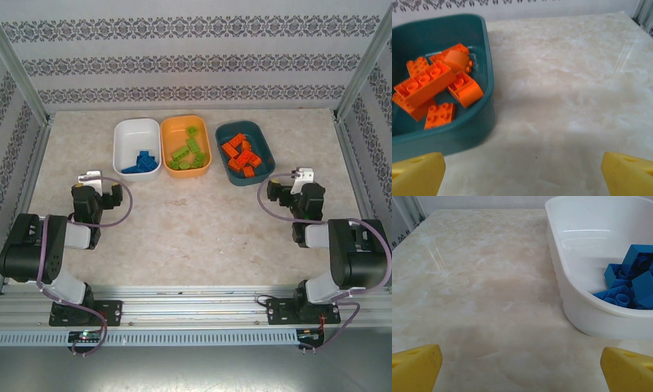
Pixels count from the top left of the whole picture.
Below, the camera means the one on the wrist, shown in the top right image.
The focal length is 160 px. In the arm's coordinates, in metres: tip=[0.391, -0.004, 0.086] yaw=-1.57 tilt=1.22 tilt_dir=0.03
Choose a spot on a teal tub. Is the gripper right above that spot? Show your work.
Teal tub: pixel (453, 135)
Where the gripper would land: (530, 194)
Offset right in the picture: about -0.061 m
Offset up in the picture: about 0.033 m
Picture right, in the arm's axes = (cos(yaw), sin(yaw)) = (cos(-1.57), sin(-1.57)) = (0.001, -1.000)
Picture up, in the arm's axes = (-sin(yaw), cos(yaw)) = (1.000, 0.001)
Move = offset right * picture right + offset up * picture up = -0.061 * (0.001, -1.000) + 0.033 * (1.000, 0.001) = (0.033, 0.061) m
Target = tip + move = (0.391, -0.004) + (0.033, 0.061) = (0.424, 0.057) m
Distance to move = sqrt(0.033^2 + 0.061^2) = 0.069 m
Lined up (within 0.02 m)? 0.069 >= 0.02, so no
